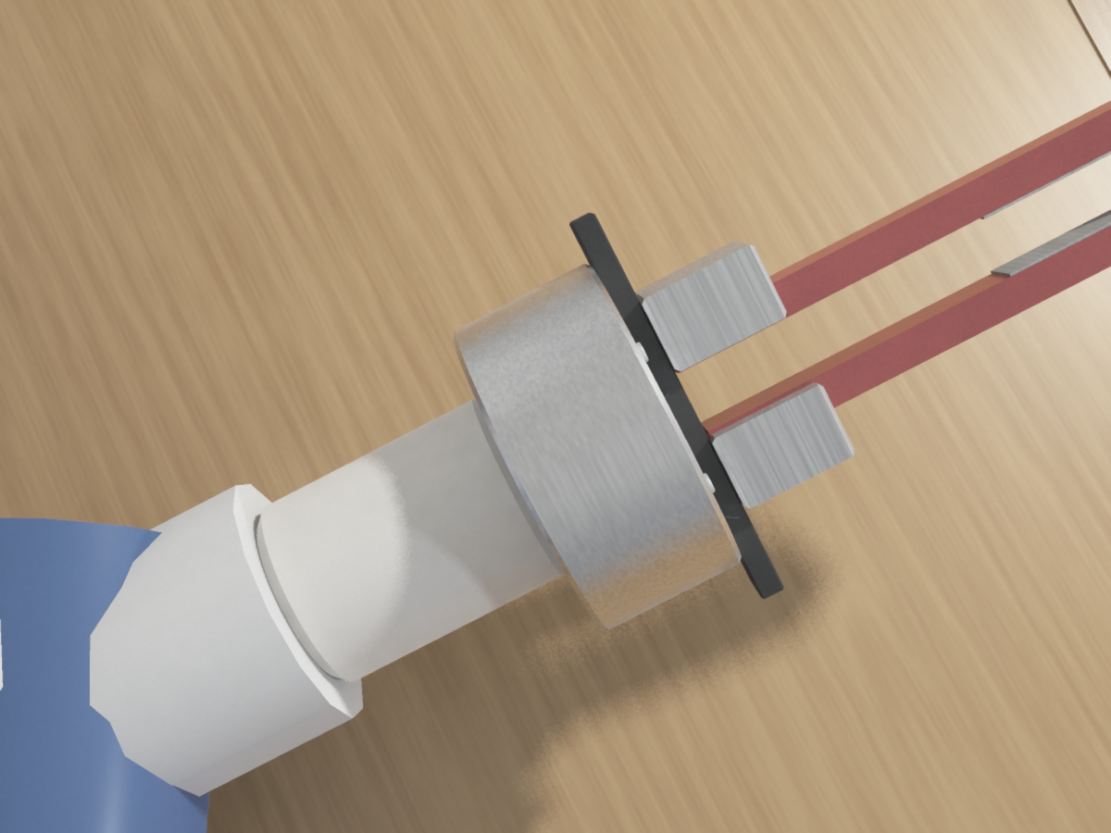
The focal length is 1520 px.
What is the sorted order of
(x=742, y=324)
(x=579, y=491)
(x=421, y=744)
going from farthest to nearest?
(x=421, y=744)
(x=742, y=324)
(x=579, y=491)

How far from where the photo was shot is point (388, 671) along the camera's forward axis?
1.431 ft

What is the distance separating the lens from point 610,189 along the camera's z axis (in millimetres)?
475

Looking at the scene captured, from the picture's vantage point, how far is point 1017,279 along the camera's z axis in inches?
13.88

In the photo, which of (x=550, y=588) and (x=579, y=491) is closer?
(x=579, y=491)

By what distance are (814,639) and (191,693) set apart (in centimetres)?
18.6

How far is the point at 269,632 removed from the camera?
33.4 cm

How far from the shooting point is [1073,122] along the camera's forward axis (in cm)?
35.7

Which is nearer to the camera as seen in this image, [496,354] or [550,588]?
[496,354]

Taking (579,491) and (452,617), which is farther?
(452,617)

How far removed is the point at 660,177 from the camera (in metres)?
0.48

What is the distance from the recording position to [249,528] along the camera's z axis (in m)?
0.35

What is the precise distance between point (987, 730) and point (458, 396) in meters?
0.18

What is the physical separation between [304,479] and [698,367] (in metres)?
0.12

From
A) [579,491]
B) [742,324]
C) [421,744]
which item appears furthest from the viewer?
[421,744]

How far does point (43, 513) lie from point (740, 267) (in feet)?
0.75

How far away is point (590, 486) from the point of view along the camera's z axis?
32.3 cm

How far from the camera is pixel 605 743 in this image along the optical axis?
0.43m

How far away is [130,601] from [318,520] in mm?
45

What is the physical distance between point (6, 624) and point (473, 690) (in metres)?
0.14

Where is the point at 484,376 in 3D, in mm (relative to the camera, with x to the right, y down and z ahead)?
(-15, -9, 332)

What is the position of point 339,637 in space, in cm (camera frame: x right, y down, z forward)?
(-4.9, 5.0, 34.4)

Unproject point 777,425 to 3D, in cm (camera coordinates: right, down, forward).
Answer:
(5.1, 0.2, 35.0)
